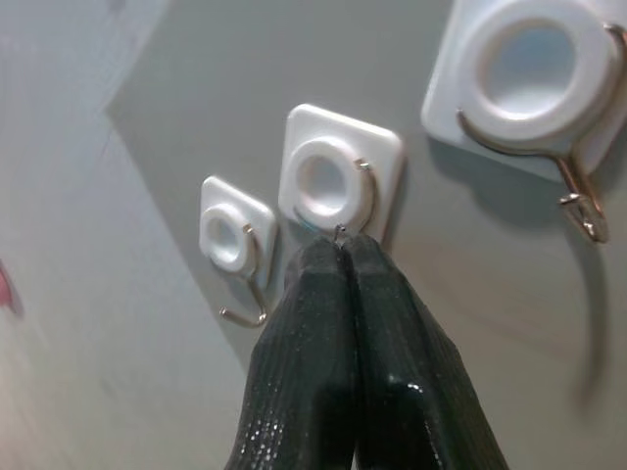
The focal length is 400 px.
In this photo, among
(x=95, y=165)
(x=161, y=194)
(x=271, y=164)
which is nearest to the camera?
(x=271, y=164)

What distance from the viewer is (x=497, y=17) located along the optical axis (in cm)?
8.0

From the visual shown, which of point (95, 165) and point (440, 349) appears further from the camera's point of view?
point (95, 165)

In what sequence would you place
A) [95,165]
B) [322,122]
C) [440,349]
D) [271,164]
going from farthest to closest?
[95,165]
[271,164]
[322,122]
[440,349]

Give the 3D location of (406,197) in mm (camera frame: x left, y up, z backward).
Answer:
(-26, 9, -111)

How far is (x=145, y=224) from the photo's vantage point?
22.2 centimetres

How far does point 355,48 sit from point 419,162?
3.5cm

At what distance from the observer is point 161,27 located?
0.520 ft

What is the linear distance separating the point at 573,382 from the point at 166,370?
24.1 cm

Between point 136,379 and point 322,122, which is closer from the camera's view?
point 322,122

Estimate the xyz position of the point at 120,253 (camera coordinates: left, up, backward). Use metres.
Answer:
(0.125, -0.015, -0.256)

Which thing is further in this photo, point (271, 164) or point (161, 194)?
point (161, 194)

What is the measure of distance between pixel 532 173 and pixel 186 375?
0.229m

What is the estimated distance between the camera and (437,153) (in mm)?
101

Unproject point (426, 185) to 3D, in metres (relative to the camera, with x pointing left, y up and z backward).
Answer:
(-0.030, 0.012, -0.106)

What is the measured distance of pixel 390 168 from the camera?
0.109 m

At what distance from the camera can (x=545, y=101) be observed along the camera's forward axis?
8.1 centimetres

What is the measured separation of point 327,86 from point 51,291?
0.390 m

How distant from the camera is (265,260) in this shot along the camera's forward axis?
15.8cm

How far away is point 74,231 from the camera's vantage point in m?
0.295

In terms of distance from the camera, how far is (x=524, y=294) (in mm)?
98

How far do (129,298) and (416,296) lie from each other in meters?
0.245

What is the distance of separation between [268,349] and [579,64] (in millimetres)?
76
